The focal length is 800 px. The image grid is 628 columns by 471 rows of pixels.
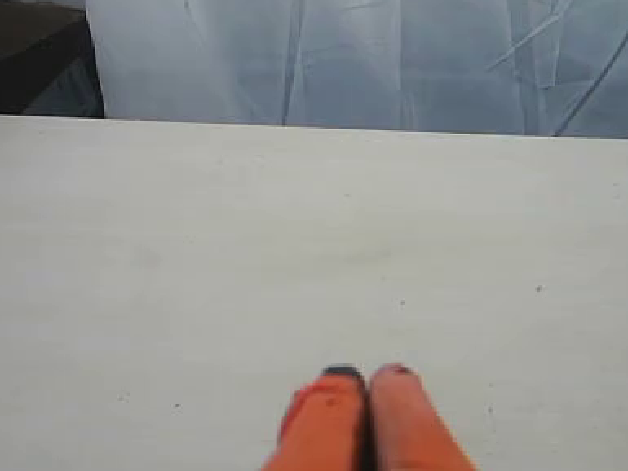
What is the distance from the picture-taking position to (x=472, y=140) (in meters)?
0.673

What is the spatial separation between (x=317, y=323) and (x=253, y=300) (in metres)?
0.045

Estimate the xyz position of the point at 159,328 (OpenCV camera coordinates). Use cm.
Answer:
(-8.8, 5.3, 46.7)

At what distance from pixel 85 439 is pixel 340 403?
1.059 ft

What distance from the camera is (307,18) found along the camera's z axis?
788mm

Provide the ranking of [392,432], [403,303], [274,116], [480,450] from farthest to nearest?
[274,116] > [403,303] > [480,450] > [392,432]

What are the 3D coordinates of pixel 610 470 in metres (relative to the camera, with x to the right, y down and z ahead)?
(0.136, 0.107, 0.365)

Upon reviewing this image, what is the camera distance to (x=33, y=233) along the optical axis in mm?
561

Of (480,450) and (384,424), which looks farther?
(480,450)

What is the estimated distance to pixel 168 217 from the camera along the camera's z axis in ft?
1.882

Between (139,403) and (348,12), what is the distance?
1.614 feet

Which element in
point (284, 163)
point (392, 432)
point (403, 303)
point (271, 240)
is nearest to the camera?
point (392, 432)

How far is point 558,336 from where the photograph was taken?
0.446 m

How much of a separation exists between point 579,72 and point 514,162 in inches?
8.24

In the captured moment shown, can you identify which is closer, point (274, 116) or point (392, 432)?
point (392, 432)

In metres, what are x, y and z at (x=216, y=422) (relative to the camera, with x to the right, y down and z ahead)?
(-0.048, 0.092, 0.401)

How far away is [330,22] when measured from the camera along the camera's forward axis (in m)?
0.788

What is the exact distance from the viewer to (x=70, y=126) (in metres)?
0.718

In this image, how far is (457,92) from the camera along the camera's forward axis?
812 millimetres

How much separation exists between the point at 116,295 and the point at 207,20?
390 millimetres

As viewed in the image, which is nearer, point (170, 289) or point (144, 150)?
point (170, 289)

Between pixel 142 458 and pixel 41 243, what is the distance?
21.7 centimetres

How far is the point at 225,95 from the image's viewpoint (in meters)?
0.832
